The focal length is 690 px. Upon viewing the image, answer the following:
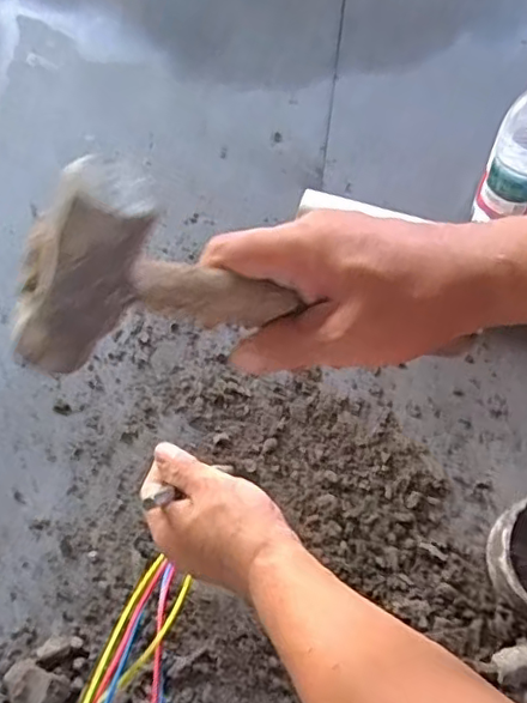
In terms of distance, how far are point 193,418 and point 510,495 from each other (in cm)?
31.8

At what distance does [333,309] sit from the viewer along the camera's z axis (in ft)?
1.056

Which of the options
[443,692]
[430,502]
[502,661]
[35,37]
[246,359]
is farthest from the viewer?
[35,37]

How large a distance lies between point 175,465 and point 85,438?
0.740 ft

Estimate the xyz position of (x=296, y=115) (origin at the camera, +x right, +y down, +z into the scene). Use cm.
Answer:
(4.1, -28.9, 83.2)

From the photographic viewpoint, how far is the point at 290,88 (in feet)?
2.778

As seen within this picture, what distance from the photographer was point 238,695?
0.605 meters

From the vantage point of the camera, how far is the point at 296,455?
2.216ft

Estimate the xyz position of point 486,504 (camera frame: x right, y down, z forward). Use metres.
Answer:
(0.212, 0.145, 0.649)

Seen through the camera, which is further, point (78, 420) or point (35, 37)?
point (35, 37)

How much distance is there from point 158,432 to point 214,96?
0.431m

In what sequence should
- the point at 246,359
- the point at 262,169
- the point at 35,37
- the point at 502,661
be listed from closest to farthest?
the point at 246,359 → the point at 502,661 → the point at 262,169 → the point at 35,37

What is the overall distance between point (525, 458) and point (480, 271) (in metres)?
0.423

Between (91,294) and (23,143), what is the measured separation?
0.636 m

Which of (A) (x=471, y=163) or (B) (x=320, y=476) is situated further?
(A) (x=471, y=163)

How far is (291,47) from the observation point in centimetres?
88.0

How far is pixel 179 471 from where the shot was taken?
50.1 cm

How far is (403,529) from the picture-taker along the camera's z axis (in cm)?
64.5

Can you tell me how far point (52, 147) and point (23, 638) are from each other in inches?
21.48

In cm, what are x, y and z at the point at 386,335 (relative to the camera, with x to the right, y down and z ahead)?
(5.7, -0.7, 31.5)

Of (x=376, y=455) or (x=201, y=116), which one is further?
(x=201, y=116)

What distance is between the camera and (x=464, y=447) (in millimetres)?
675

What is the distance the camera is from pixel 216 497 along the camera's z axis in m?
0.466
